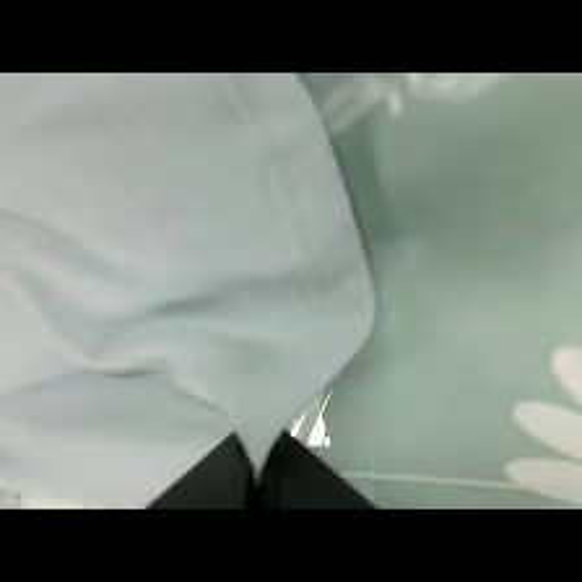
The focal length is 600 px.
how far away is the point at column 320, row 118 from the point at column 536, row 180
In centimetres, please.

approx 5.9cm

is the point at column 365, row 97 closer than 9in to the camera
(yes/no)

Yes

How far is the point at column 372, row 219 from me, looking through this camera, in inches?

The depth is 6.9in.

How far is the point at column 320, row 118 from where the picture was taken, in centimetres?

About 16.6cm from the camera.

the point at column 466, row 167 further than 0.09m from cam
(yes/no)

Yes

